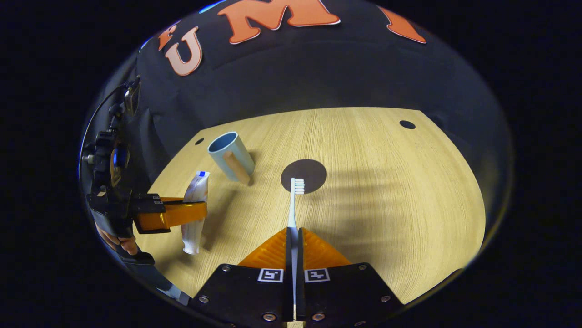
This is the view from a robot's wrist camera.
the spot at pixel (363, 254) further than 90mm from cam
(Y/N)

Y.

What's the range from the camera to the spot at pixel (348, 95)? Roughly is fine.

392mm.

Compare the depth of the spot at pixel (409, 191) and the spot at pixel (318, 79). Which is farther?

The spot at pixel (318, 79).

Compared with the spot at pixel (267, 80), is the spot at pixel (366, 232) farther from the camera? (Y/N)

N.

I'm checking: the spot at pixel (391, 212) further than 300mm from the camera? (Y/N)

N.

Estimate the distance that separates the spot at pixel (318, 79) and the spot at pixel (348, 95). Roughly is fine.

110mm.

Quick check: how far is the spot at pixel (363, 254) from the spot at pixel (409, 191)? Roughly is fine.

134mm.

